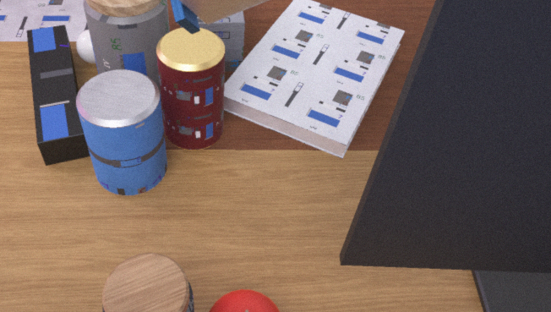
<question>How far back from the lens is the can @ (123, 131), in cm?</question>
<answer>43.6 centimeters</answer>
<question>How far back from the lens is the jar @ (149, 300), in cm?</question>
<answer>34.6 centimeters</answer>
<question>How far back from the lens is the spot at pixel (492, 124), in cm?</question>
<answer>26.0 centimeters</answer>
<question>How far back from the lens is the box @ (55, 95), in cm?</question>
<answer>54.0 centimeters</answer>
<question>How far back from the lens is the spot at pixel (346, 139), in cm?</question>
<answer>55.7 centimeters</answer>
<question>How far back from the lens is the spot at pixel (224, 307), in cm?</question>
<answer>39.3 centimeters</answer>
